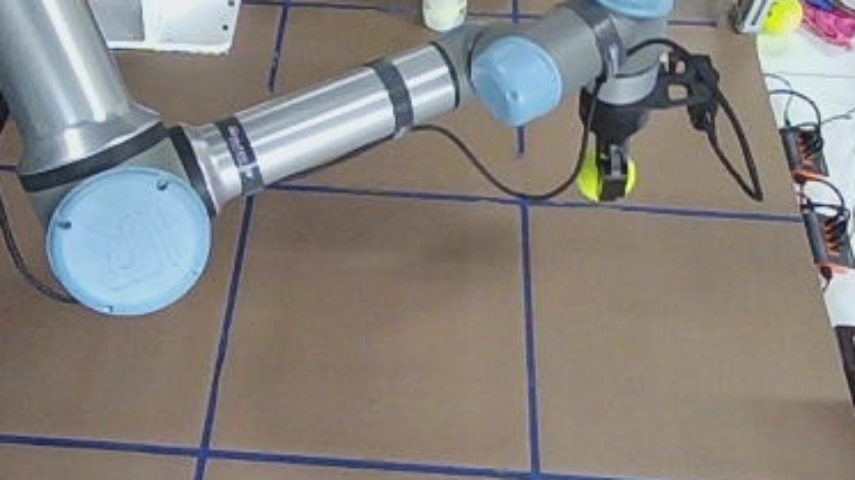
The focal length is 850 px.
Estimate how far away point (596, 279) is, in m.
1.163
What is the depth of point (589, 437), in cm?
103.5
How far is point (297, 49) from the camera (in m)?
1.417
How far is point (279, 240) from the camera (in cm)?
119.8
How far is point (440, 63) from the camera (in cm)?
84.9
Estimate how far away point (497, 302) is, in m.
1.143
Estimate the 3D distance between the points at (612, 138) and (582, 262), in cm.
31.2
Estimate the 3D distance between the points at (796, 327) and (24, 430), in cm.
99.7
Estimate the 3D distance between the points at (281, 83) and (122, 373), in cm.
53.7
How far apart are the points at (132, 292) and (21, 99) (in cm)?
16.0
